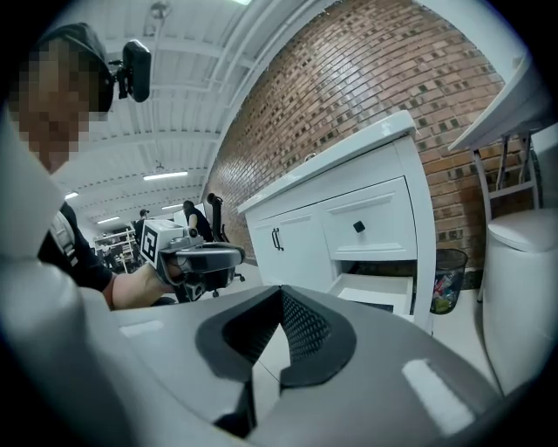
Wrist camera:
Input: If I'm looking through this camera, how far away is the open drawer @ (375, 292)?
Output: The camera is 36.4 cm from the open drawer @ (375, 292).
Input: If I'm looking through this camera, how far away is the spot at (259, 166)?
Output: The camera is 154.1 cm from the spot at (259, 166).
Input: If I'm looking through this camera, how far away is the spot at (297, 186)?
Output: The camera is 52.4 cm from the spot at (297, 186).
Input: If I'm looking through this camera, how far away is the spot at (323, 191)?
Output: The camera is 44.3 cm from the spot at (323, 191).
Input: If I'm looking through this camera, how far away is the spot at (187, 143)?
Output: The camera is 260.3 cm from the spot at (187, 143).
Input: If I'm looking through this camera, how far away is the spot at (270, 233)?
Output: The camera is 74.5 cm from the spot at (270, 233).
